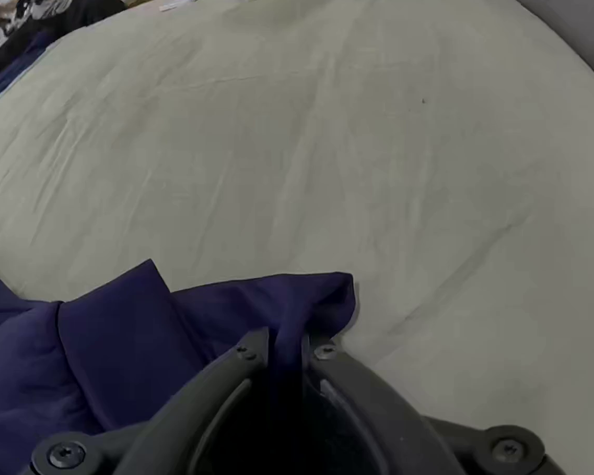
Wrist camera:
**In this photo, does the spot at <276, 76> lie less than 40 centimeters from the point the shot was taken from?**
Yes

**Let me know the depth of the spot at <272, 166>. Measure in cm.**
16.3 centimeters

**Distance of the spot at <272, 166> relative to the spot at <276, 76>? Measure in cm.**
10.0 centimeters

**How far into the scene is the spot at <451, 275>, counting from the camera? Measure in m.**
0.120 meters

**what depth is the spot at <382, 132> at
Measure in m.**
0.166 meters

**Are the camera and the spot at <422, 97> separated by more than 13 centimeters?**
Yes

